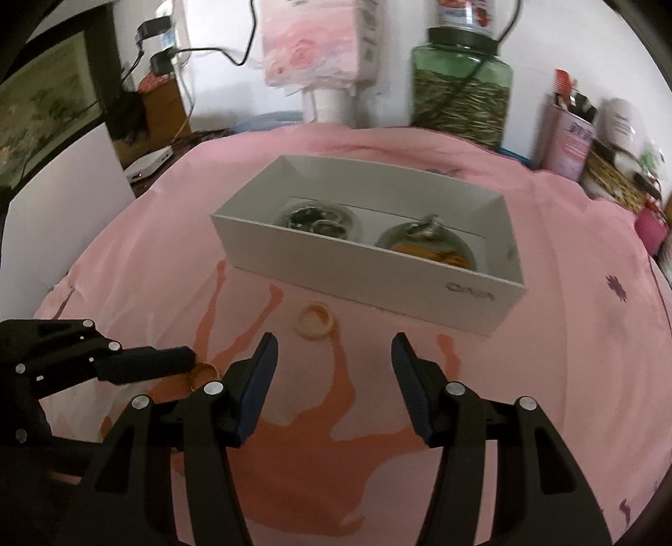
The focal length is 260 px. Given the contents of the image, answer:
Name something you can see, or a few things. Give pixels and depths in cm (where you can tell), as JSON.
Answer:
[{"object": "white box", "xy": [378, 269], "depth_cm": 12.6}, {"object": "pale cream ring", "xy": [315, 321]}, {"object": "gold ring", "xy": [205, 375]}]

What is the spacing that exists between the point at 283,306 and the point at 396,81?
0.341m

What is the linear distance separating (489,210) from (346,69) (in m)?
0.208

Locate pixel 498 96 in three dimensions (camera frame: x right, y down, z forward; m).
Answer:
(0.171, -0.185, 0.178)

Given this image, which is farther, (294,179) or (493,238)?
(294,179)

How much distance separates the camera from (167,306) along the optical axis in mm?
160

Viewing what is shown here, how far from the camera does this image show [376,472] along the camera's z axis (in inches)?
3.60

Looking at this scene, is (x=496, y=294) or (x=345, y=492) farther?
(x=496, y=294)

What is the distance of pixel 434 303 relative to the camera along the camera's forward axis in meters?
0.128

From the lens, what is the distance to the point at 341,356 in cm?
13.2

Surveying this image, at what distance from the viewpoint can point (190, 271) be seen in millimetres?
181

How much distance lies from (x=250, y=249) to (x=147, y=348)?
0.087m

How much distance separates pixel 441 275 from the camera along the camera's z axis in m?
0.113

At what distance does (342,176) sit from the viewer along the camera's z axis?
7.76 inches

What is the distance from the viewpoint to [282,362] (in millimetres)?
132

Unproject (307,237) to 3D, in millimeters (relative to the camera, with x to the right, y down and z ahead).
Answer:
(-13, -19, 128)

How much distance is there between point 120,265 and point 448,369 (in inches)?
11.60

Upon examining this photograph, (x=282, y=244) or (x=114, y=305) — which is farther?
(x=114, y=305)
